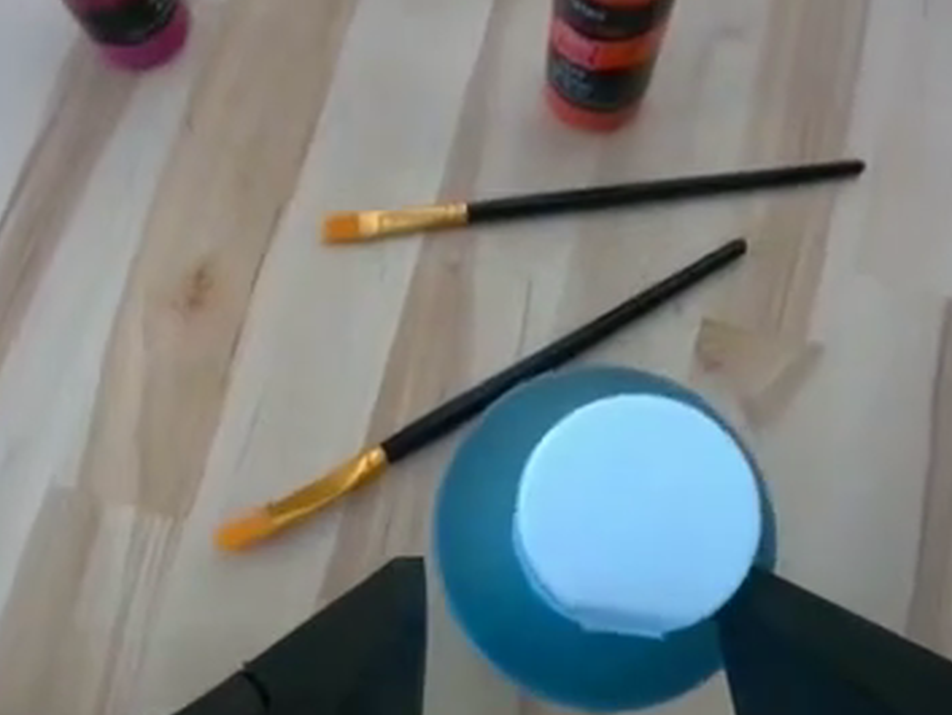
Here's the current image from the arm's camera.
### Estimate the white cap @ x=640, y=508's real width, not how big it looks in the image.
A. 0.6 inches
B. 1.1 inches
B

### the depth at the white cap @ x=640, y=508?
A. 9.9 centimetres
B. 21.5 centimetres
A

